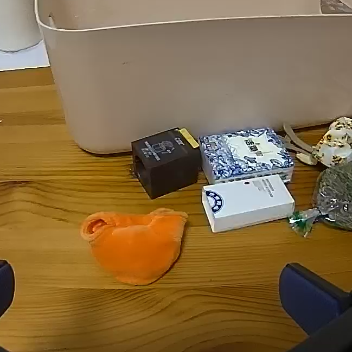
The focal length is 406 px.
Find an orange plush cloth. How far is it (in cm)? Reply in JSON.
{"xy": [134, 246], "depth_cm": 23.8}
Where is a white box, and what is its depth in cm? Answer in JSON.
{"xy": [248, 203], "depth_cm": 27.0}
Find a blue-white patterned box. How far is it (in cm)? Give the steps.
Pixel: (245, 154)
Edges: (202, 157), (288, 155)
Apparent size = √((288 − 202)² + (157 − 155)²) = 86 px
Physical size ≈ 6.6 cm
Distance from the camera = focal length × physical size ÷ apparent size = 406 × 6.6 ÷ 86 = 31.2 cm
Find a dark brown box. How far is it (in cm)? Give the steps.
Pixel: (164, 162)
Edges: (133, 173), (200, 151)
Apparent size = √((200 − 133)² + (173 − 151)²) = 71 px
Physical size ≈ 5.3 cm
Distance from the camera = focal length × physical size ÷ apparent size = 406 × 5.3 ÷ 71 = 30.3 cm
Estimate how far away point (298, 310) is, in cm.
11.9
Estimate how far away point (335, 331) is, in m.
0.075
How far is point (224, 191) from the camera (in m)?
0.280
